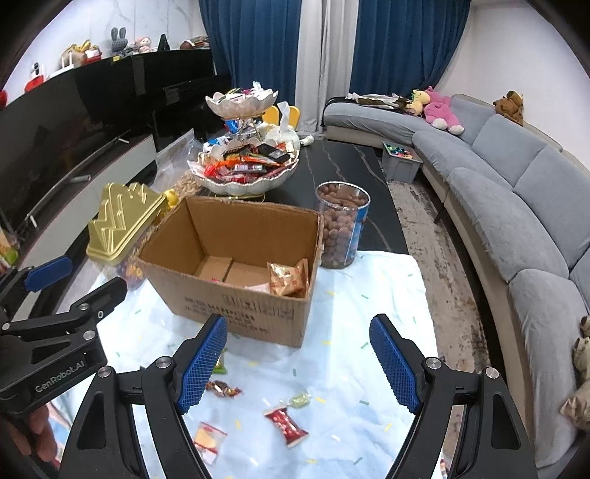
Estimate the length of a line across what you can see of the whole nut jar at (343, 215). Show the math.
Real size ≈ 16.5 cm
Edge pixels: (343, 182), (343, 268)
Apparent size = 268 − 182 = 86 px
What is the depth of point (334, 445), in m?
0.223
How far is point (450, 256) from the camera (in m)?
1.030
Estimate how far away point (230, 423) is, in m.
0.239
